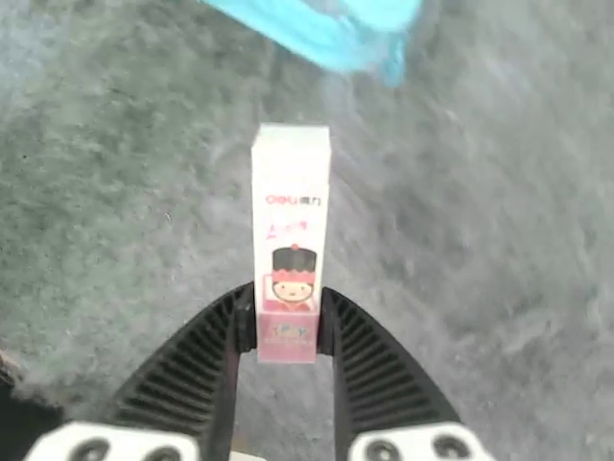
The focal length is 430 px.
est. length of the eraser (centimetres): 6.8
camera-to-eraser distance (centimetres): 10.5
the eraser width across (centimetres): 1.8
